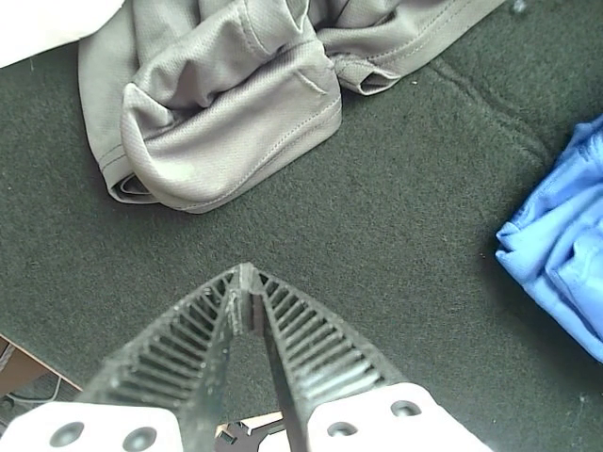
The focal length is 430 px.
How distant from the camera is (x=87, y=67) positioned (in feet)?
0.719

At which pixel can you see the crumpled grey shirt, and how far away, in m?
(227, 104), 0.201 m

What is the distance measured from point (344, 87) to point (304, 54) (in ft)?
0.110

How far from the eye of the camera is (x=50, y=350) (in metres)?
0.283

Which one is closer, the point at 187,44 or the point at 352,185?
the point at 187,44

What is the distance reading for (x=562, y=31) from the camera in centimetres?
21.7

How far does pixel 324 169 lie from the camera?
24.7 cm

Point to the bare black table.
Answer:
(405,188)

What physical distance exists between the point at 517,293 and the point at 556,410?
78mm

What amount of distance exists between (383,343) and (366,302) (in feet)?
0.091

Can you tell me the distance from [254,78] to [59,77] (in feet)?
0.388

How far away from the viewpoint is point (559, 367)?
252 millimetres

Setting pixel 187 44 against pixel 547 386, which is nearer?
pixel 187 44

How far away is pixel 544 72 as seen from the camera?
0.728 feet

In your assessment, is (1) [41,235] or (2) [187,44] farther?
(1) [41,235]

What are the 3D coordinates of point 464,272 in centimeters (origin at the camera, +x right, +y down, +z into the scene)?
(10.1, 3.0, 24.9)

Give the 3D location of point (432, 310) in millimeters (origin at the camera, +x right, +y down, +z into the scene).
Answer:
(85, 53, 256)

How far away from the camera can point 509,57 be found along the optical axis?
0.224 metres

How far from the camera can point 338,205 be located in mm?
251
